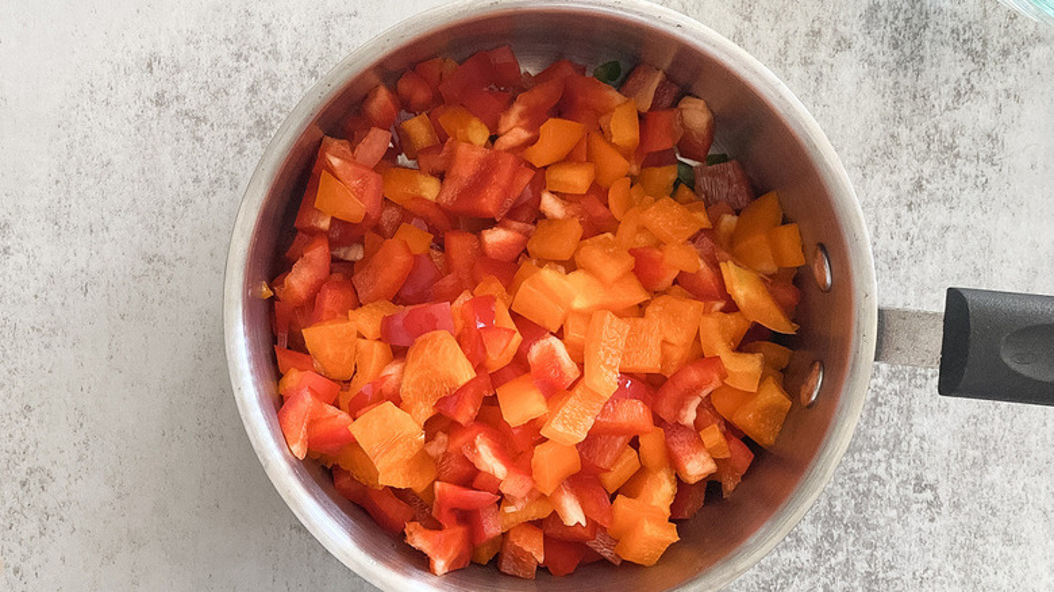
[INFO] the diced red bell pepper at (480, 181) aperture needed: 25 millimeters
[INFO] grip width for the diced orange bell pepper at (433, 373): 17 millimeters
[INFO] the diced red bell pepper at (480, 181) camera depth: 393 millimeters
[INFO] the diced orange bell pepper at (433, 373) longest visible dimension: 25 millimeters
